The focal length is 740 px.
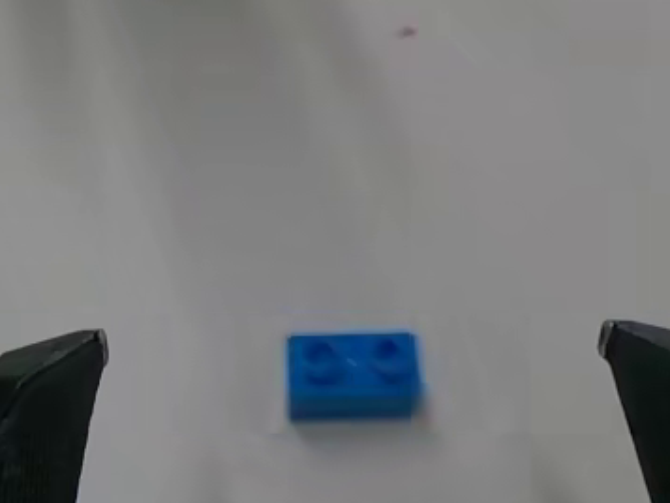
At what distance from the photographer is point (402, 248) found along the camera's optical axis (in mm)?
211

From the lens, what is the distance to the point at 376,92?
0.788 ft

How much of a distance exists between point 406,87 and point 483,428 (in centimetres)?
11.3

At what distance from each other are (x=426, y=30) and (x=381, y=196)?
0.070 meters

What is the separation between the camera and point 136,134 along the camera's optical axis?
0.736 feet

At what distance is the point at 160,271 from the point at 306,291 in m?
0.041

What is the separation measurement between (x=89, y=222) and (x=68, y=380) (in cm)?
13.1

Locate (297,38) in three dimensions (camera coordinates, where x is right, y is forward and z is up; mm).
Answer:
(-13, 249, 71)

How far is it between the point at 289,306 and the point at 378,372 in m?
0.035

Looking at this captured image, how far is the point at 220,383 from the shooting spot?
0.610 ft

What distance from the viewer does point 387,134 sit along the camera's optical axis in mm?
232

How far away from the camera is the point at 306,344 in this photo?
6.93 inches

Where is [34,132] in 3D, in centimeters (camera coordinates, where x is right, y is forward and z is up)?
(-9.2, 22.2, 3.6)

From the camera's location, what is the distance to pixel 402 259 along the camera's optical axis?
0.209 m

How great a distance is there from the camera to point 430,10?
260mm

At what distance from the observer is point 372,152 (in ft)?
0.747

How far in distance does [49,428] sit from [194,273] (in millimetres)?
125

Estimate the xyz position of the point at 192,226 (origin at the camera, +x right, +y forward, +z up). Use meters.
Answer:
(-0.041, 0.209, 0.007)
